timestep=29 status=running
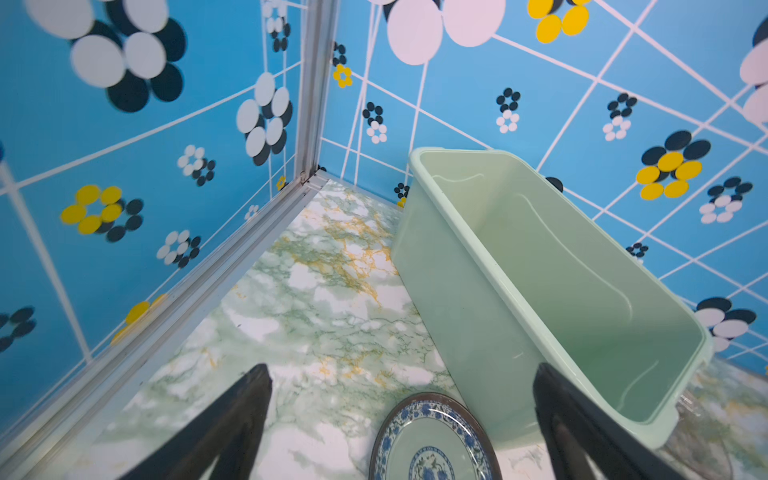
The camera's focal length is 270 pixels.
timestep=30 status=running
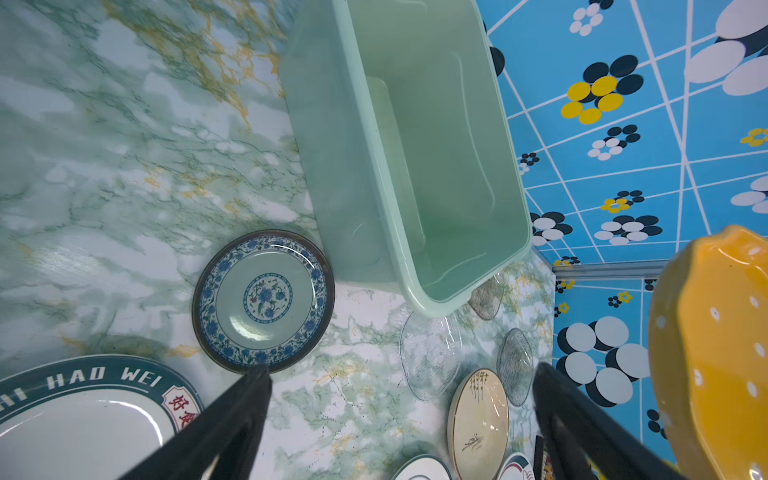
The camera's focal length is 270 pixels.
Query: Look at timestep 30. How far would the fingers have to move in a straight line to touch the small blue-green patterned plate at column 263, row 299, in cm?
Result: approx. 27.8 cm
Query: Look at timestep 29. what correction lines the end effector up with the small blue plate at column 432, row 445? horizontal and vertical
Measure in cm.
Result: right: 4.1 cm / down: 26.6 cm
